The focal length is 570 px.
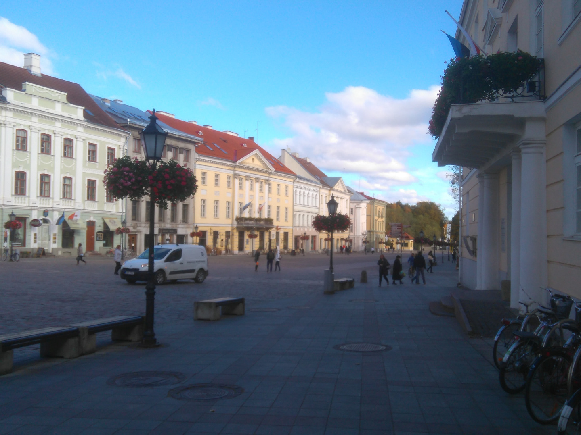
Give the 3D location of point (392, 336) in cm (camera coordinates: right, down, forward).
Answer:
(200, 233, 1119)

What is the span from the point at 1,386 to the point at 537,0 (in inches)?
444

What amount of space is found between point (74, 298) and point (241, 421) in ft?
43.4

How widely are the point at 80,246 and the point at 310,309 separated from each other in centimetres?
2597

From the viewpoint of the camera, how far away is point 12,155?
44506 millimetres

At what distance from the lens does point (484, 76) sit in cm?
1044

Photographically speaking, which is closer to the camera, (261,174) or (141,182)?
(141,182)

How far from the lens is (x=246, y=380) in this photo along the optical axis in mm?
7358

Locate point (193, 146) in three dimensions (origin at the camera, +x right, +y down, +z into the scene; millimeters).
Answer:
(-10706, -7891, 63081)

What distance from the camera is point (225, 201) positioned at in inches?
2750

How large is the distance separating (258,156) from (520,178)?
209ft

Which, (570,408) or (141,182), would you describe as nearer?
(570,408)

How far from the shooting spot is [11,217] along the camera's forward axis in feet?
137

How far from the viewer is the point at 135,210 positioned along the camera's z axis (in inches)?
2233

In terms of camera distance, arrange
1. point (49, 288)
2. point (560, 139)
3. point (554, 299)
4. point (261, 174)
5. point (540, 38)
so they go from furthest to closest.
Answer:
point (261, 174)
point (49, 288)
point (540, 38)
point (560, 139)
point (554, 299)

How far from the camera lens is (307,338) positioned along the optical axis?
35.5ft

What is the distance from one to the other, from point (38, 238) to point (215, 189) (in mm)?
25454

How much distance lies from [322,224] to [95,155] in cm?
3144

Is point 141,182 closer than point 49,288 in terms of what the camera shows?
Yes

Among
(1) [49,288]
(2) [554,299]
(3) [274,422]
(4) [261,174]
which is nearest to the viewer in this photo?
(3) [274,422]

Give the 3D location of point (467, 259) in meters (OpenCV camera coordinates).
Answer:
(6.55, 1.54, 21.06)

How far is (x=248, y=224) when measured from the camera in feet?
235

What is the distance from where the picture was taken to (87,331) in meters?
8.94
